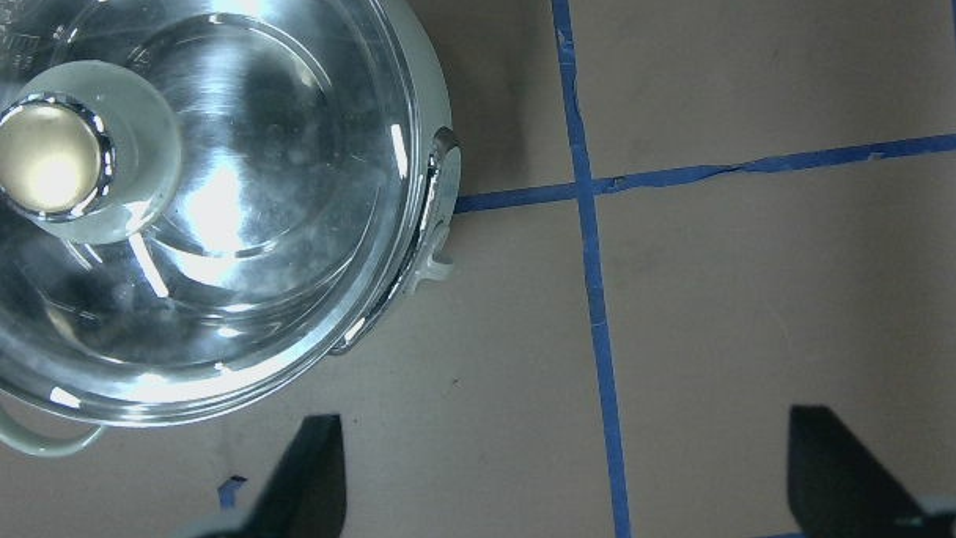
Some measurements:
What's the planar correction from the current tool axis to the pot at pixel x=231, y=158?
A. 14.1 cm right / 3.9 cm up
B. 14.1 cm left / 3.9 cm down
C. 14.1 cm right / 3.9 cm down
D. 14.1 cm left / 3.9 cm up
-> D
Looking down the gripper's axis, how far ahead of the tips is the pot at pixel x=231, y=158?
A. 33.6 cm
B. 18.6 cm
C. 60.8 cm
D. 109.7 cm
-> B
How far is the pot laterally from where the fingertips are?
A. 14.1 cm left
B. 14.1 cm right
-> A
